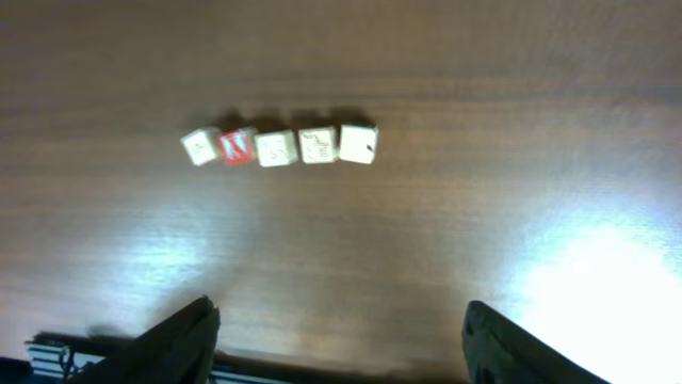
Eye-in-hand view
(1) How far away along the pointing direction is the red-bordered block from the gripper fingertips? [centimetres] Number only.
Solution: 26.3
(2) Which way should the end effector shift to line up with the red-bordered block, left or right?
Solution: left
